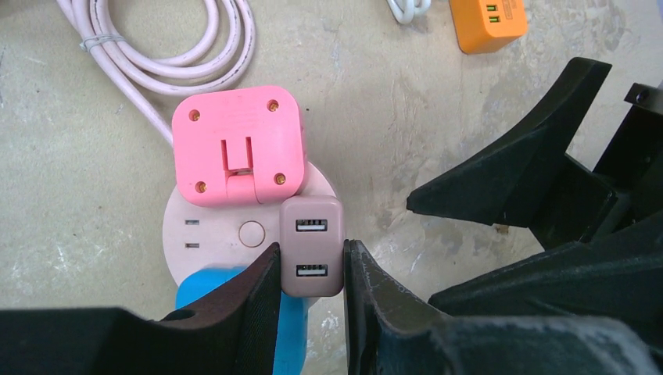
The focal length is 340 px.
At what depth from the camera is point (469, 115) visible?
0.296 m

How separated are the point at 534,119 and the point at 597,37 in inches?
11.38

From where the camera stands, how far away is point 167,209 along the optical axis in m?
0.174

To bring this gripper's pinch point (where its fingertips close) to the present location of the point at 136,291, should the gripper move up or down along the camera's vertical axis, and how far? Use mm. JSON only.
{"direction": "down", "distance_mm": 37}

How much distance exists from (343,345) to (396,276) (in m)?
0.065

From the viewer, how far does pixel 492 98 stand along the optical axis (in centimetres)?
30.6

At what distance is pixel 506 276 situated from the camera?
118mm

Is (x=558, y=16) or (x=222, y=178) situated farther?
(x=558, y=16)

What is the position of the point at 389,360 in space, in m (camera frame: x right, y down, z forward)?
(0.011, 0.034, 0.067)

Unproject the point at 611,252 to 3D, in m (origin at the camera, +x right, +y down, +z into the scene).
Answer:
(0.087, 0.020, 0.106)

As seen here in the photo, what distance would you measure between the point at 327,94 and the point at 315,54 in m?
0.031

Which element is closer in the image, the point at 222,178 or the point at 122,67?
the point at 222,178

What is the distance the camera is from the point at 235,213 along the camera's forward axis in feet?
0.565

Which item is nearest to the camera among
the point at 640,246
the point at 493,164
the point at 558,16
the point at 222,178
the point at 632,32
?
the point at 640,246

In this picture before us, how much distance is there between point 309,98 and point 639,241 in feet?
0.657

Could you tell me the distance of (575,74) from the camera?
16.8 cm

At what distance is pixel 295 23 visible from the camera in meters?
0.246

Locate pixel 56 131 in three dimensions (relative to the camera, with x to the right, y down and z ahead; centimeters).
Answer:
(-16.2, -3.4, 19.2)

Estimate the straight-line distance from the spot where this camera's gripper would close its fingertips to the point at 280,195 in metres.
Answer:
0.032

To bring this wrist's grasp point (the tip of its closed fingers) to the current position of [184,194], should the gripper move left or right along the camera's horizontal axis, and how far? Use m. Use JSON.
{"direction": "left", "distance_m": 0.066}

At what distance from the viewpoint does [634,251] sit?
10.3 cm

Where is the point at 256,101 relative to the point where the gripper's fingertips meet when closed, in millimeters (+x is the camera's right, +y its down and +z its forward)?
(-30, -67, 12)

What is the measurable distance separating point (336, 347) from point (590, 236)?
0.174 meters

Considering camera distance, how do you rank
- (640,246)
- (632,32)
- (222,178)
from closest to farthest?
(640,246) → (222,178) → (632,32)

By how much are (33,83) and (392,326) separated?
238 mm

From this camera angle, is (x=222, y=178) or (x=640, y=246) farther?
(x=222, y=178)

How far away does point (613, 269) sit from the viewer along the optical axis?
4.08 inches
